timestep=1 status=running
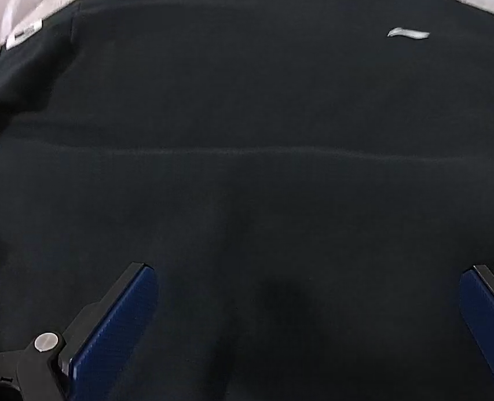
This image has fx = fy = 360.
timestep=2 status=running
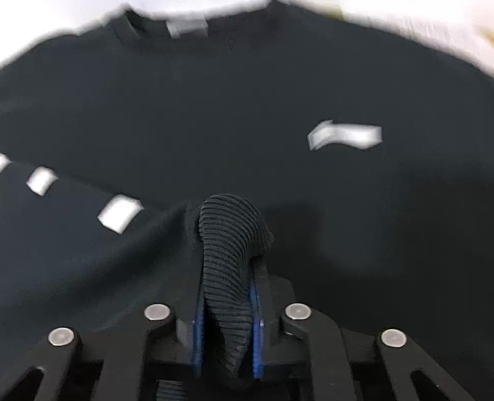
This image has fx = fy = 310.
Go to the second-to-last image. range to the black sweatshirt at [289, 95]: 273 mm
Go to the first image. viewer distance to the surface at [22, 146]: 264 mm
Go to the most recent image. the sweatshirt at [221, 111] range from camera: 206 mm
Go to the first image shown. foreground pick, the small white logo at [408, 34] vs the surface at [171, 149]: The surface at [171, 149]
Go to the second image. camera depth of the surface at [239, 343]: 86 mm
